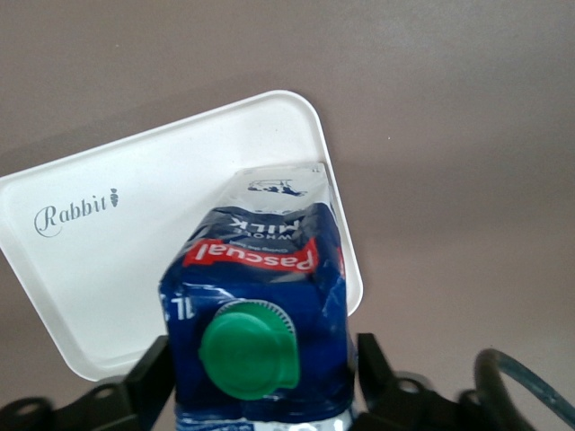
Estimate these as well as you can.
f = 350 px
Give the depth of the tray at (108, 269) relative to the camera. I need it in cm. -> 32.6 cm or so.
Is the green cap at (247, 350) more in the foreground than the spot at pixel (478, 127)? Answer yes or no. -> yes
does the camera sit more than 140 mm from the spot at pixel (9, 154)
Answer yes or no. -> yes
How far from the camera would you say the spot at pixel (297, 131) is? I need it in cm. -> Around 29.2 cm.
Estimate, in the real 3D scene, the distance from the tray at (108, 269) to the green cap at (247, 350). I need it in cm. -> Just about 25.9 cm.
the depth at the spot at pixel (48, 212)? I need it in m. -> Somewhere near 0.311 m.
